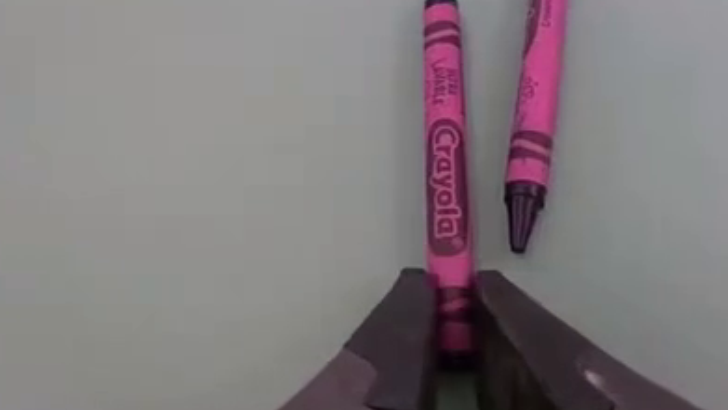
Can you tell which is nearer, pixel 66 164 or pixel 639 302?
pixel 639 302

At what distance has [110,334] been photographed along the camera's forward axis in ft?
0.33

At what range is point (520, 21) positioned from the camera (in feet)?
0.39

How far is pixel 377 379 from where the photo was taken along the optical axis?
2.66 inches

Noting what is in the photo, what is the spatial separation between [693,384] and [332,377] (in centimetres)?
5.8

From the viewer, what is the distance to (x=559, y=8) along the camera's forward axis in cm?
11.1

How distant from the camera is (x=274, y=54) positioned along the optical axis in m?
0.12

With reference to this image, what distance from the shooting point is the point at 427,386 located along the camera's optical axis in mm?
70

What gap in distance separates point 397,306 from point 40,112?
0.08 meters

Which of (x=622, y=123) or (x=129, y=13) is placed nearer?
(x=622, y=123)

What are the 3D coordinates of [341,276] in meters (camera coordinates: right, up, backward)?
(-0.004, -0.012, -0.101)

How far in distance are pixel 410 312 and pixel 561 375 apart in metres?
0.03

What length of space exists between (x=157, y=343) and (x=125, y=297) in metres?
0.01

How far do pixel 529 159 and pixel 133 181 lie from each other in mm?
71

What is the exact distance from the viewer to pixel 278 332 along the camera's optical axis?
98 mm

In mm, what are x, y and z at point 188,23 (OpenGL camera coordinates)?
(-36, 37, -125)

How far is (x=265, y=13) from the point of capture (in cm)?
12.4

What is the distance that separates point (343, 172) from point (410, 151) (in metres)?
0.01

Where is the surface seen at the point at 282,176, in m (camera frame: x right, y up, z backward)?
(-0.015, 0.005, -0.109)

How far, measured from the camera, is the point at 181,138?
0.12 m
